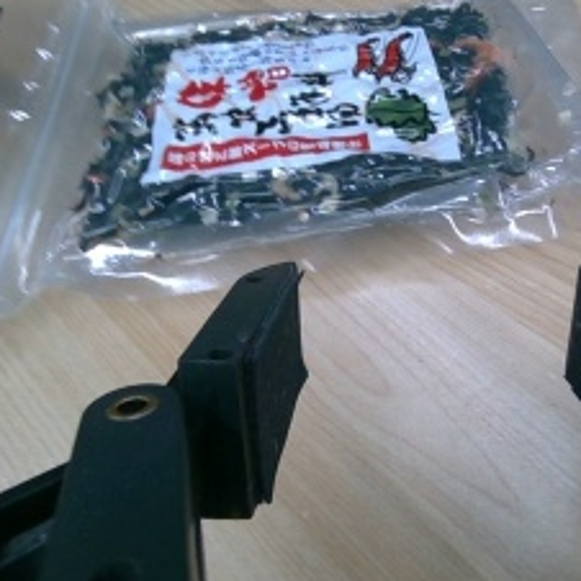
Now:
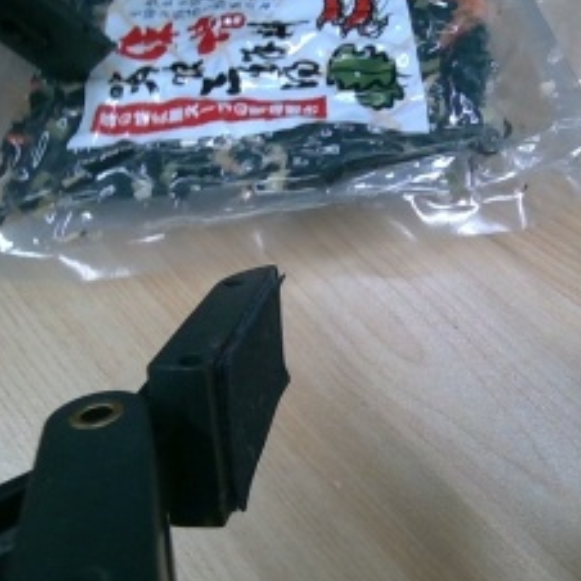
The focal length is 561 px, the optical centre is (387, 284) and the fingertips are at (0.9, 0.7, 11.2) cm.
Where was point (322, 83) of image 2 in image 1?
[362, 122]
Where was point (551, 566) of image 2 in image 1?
out of view
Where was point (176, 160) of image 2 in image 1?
[238, 190]
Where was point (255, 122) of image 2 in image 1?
[306, 155]
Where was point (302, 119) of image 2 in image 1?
[348, 152]
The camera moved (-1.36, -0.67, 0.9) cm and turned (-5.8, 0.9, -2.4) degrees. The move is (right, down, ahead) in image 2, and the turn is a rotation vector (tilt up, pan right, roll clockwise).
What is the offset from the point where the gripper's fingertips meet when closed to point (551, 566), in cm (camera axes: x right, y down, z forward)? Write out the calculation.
Same point in image 1: out of view, so can't triangulate
Depth ≈ 13.5 cm
Right of the camera = (x - centre x) * depth / focal length = (551 - 387) * 13.5 / 561 = 3.9 cm
Down from the camera = (y - centre y) * depth / focal length = (566 - 284) * 13.5 / 561 = 6.8 cm
Offset = (right, down, depth) - fingertips = (3.9, 6.8, 13.5) - (0.9, 0.7, 11.2) = (3.0, 6.1, 2.3) cm
Between the fingers? no
